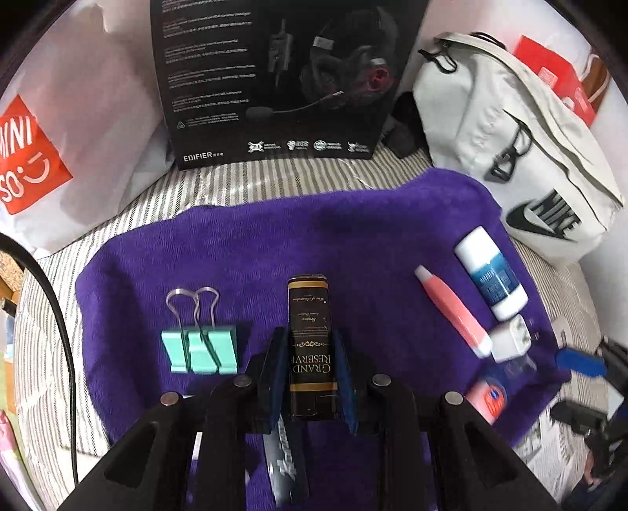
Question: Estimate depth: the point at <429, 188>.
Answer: 17.9cm

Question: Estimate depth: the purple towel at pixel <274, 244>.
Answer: 15.9cm

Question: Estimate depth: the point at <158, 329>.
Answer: 12.8cm

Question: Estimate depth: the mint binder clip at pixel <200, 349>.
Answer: 11.6cm

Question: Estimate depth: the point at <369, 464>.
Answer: 10.8cm

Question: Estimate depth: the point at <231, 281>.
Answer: 15.1cm

